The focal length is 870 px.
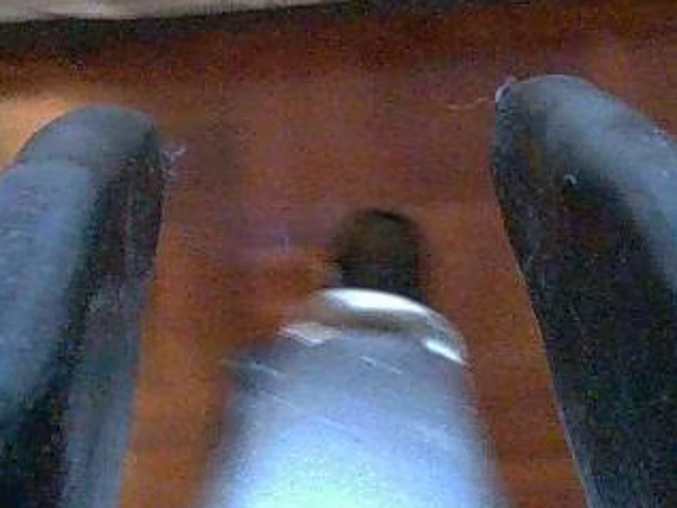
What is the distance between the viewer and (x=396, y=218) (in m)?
0.673

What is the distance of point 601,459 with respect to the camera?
0.252ft

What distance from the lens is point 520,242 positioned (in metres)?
0.095

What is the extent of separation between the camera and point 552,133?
8.2cm

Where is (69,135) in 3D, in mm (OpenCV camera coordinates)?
(-26, -11, 80)

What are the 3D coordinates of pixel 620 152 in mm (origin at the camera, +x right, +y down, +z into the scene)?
(24, -9, 73)

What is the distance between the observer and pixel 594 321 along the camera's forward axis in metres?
0.075

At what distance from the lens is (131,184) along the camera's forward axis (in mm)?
82

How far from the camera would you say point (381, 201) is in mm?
679

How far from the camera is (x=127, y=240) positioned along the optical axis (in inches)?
3.13

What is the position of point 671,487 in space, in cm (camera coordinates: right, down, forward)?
(2.5, 1.8, 6.7)

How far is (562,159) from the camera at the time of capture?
0.260 feet
